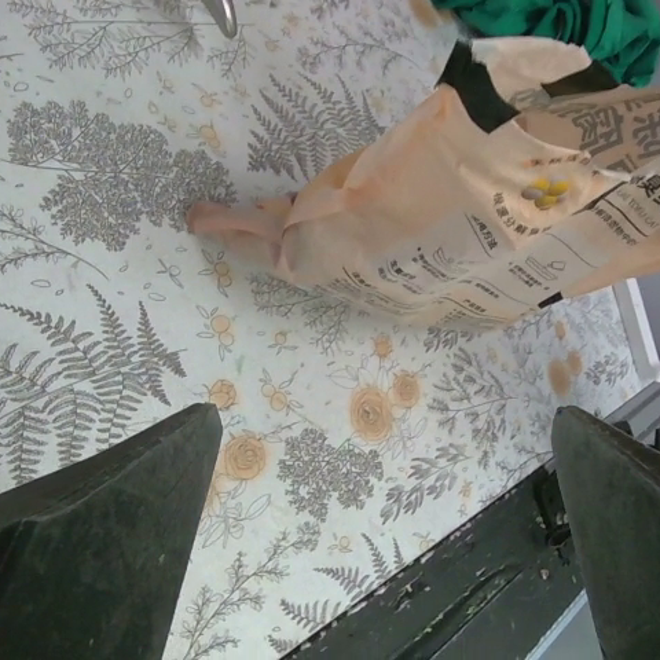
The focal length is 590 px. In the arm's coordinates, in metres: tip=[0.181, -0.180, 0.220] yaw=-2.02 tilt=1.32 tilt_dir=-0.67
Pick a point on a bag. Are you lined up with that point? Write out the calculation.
Bag: at (510, 205)
Where the gripper would land if lowered straight down: (115, 486)
Offset right in the image ≈ 0.082 m
Offset up in the image ≈ 0.105 m
Image right, in the arm's axes = (cos(yaw), sin(yaw)) = (cos(-2.02), sin(-2.02)) = (-0.434, -0.901)
Image up, in the arm's axes = (-sin(yaw), cos(yaw)) = (0.901, -0.434)
Move = offset right × image right + offset up × image up = 0.082 × (-0.434, -0.901) + 0.105 × (0.901, -0.434) = (0.059, -0.119) m
Goal = tip + move = (0.181, -0.180) + (0.059, -0.119) = (0.240, -0.299) m
Length of the move = √(0.059² + (-0.119)²) = 0.133 m
Lined up (within 0.02 m)? 0.133 ≥ 0.02, so no
